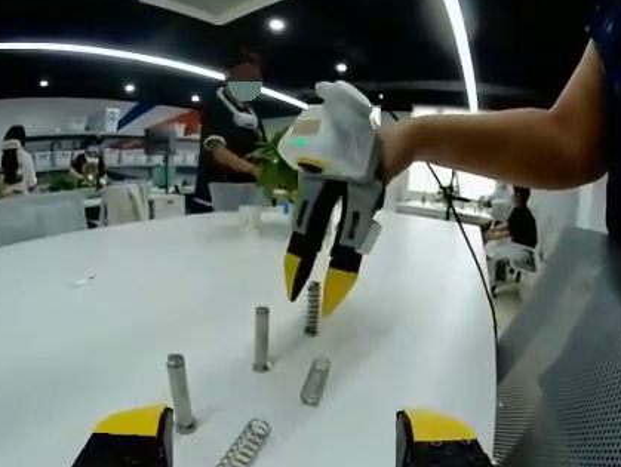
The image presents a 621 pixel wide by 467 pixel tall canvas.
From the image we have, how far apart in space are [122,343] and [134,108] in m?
4.941

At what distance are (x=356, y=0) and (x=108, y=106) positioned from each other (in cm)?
366.2

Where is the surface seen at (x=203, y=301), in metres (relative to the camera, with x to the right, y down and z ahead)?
(-0.146, 0.091, 0.403)

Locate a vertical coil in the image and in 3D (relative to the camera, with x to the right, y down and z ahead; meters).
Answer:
[313, 309], at (0.003, 0.080, 0.325)

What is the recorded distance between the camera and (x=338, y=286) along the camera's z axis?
284mm

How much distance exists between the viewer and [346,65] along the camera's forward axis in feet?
13.246

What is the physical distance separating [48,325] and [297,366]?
307 millimetres

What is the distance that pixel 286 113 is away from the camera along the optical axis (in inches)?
215.70

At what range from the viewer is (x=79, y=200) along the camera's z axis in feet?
3.297

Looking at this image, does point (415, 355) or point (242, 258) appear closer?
point (415, 355)

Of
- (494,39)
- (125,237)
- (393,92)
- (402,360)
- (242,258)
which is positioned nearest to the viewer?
(402,360)

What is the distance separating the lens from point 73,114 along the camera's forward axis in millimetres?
3299

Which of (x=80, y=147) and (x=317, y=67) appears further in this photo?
(x=317, y=67)

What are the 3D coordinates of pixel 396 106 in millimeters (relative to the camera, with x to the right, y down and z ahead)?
(1465, -2185, 4890)

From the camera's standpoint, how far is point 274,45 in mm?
3546

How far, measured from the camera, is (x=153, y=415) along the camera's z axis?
0.276ft

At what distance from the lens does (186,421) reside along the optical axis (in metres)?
0.166

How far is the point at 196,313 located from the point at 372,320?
0.726ft
